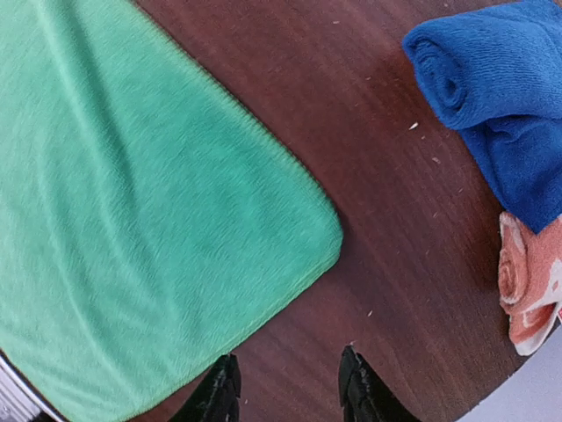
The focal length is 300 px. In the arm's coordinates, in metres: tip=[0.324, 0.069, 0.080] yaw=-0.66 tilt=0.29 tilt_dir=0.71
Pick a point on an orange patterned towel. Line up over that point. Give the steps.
Orange patterned towel: pixel (529, 272)
Where the gripper would land: (282, 291)
Error right in the picture ~ 0.146 m
Error up in the picture ~ 0.009 m
Picture right, in the arm's axes = (cos(yaw), sin(yaw)) = (cos(-0.66), sin(-0.66)) = (0.790, -0.613)
Picture up, in the arm's axes = (-sin(yaw), cos(yaw)) = (0.613, 0.790)
Move = error right * picture right + error up * picture up = 0.146 * (0.790, -0.613) + 0.009 * (0.613, 0.790) = (0.121, -0.082) m
Target = tip + move = (0.324, 0.069) + (0.121, -0.082) = (0.445, -0.013) m
Distance to move = sqrt(0.121**2 + (-0.082)**2) = 0.146 m
Lined up before moving (within 0.02 m)? 0.146 >= 0.02, so no
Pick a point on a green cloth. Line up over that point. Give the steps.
Green cloth: pixel (162, 228)
Where the gripper would land: (282, 291)
Error right in the picture ~ -0.065 m
Error up in the picture ~ 0.037 m
Picture right, in the arm's axes = (cos(yaw), sin(yaw)) = (cos(-0.66), sin(-0.66)) = (0.790, -0.613)
Picture up, in the arm's axes = (-sin(yaw), cos(yaw)) = (0.613, 0.790)
Move = error right * picture right + error up * picture up = -0.065 * (0.790, -0.613) + 0.037 * (0.613, 0.790) = (-0.029, 0.069) m
Target = tip + move = (0.324, 0.069) + (-0.029, 0.069) = (0.295, 0.138) m
Distance to move = sqrt((-0.029)**2 + 0.069**2) = 0.075 m
Lined up before moving (within 0.02 m)? 0.075 >= 0.02, so no
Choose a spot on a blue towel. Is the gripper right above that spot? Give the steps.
Blue towel: pixel (488, 63)
Where the gripper would land: (282, 291)
Error right in the picture ~ 0.082 m
Error up in the picture ~ 0.111 m
Picture right, in the arm's axes = (cos(yaw), sin(yaw)) = (cos(-0.66), sin(-0.66)) = (0.790, -0.613)
Picture up, in the arm's axes = (-sin(yaw), cos(yaw)) = (0.613, 0.790)
Move = error right * picture right + error up * picture up = 0.082 * (0.790, -0.613) + 0.111 * (0.613, 0.790) = (0.133, 0.037) m
Target = tip + move = (0.324, 0.069) + (0.133, 0.037) = (0.457, 0.106) m
Distance to move = sqrt(0.133**2 + 0.037**2) = 0.138 m
Lined up (within 0.02 m)? 0.138 >= 0.02, so no
